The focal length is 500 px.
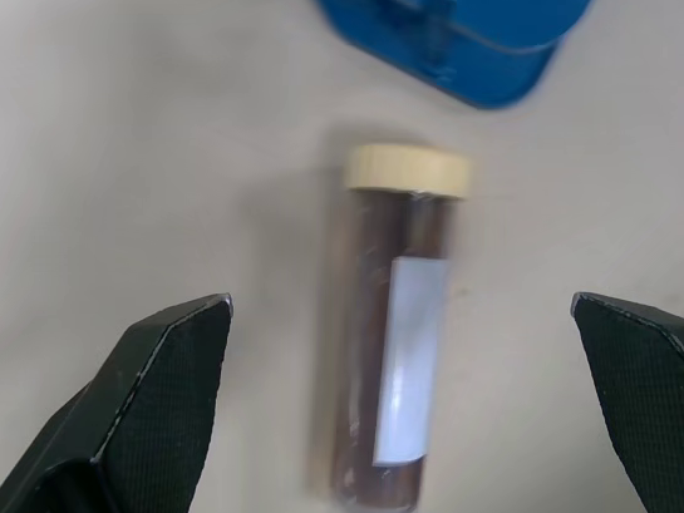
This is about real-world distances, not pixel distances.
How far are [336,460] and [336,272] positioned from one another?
58mm

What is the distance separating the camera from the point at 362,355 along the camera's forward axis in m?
0.140

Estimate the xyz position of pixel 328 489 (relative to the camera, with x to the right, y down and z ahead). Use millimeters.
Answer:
(-4, 76, 160)

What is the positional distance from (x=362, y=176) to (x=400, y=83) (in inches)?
1.63

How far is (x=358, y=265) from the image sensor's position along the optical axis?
0.473ft

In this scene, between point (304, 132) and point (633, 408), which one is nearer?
point (633, 408)

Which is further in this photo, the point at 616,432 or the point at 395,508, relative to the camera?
the point at 395,508

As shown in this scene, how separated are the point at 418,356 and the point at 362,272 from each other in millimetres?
28

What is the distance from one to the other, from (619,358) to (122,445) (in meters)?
0.078

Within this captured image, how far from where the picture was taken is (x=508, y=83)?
0.152 metres

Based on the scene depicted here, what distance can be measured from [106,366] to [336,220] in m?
0.101

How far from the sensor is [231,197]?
0.163 metres

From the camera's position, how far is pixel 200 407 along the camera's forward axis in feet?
0.273

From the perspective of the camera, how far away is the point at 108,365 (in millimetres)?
69

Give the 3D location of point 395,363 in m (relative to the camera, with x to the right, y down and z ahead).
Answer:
(0.015, 0.029, 0.136)

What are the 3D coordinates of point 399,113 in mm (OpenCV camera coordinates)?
(19, -46, 160)

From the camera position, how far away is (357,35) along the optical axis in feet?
0.516

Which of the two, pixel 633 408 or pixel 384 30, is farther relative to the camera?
pixel 384 30

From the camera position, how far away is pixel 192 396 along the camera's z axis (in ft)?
0.264

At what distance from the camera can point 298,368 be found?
0.529 feet

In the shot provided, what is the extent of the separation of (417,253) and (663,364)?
71mm
